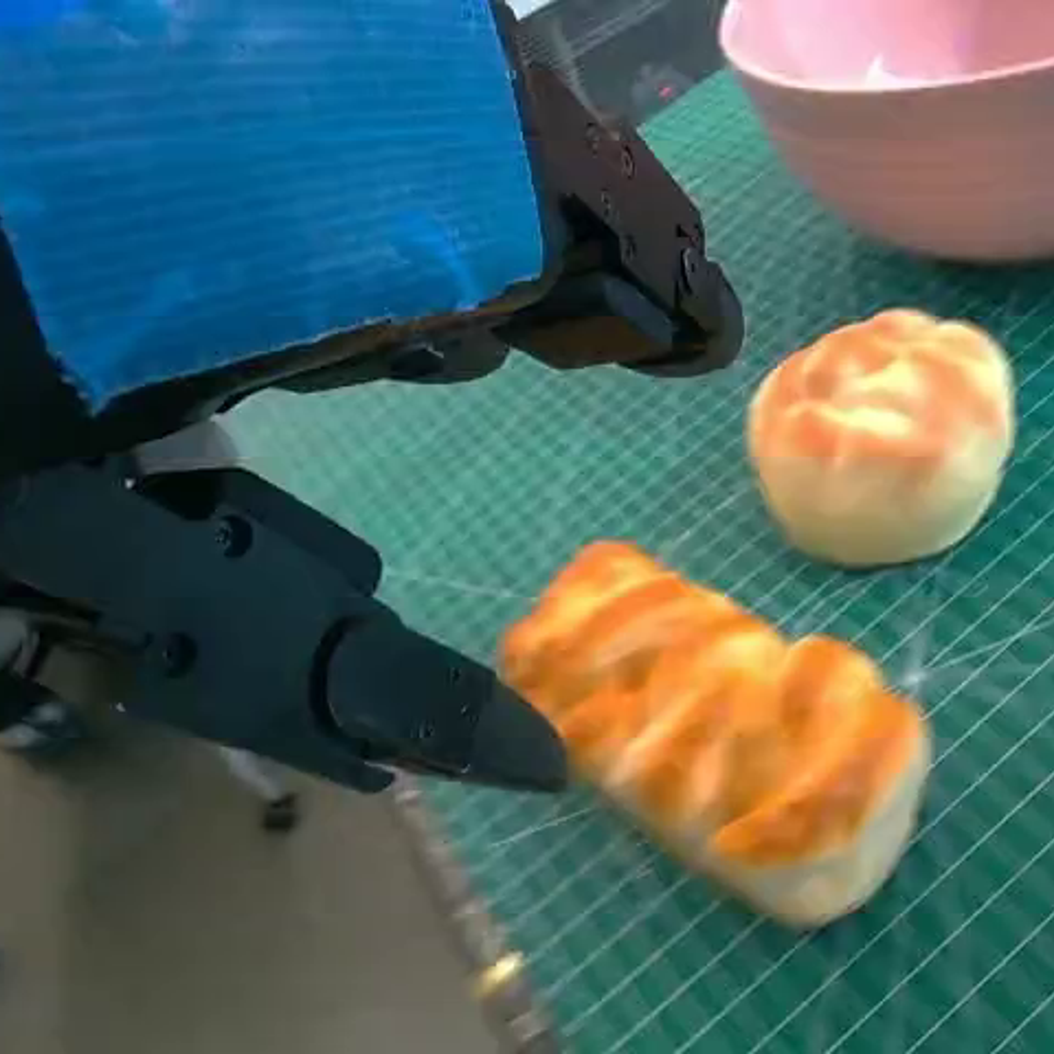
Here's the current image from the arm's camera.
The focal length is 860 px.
Prompt: In the robot's view, is the bread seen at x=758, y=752 wider than 7.9 centimetres? Return JSON.
Response: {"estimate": false}

Prompt: On the image's horizontal axis, does the bread fall left or right of the pink bowl seen at x=973, y=130? Return JSON.
Response: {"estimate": "left"}

Prompt: Quick one: in the image, is the bread down or up from the pink bowl seen at x=973, y=130? Return JSON.
Response: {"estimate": "down"}

